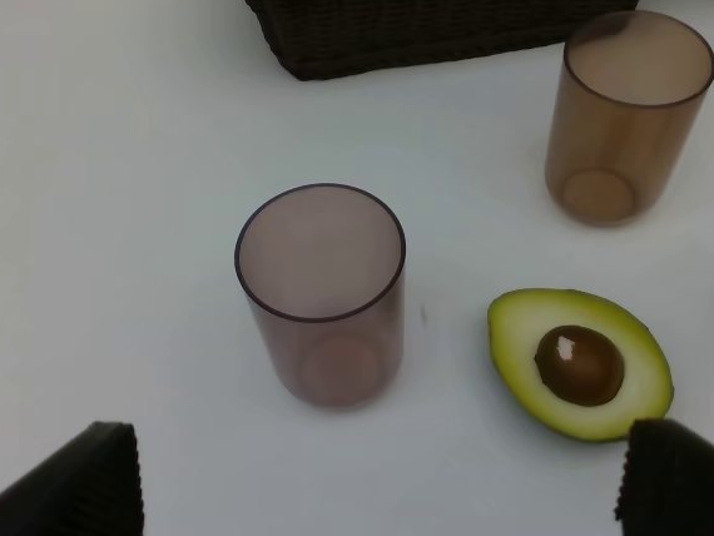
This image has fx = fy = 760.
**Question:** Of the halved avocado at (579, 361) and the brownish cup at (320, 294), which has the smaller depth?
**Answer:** halved avocado

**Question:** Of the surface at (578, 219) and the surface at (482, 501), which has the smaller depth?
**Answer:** surface at (482, 501)

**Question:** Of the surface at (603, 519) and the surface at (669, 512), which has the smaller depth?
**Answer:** surface at (669, 512)

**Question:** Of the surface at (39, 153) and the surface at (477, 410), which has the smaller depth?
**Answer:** surface at (477, 410)

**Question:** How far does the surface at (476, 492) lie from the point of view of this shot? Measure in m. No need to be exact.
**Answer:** 0.36

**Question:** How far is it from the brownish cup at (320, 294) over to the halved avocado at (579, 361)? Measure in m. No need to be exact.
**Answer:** 0.13

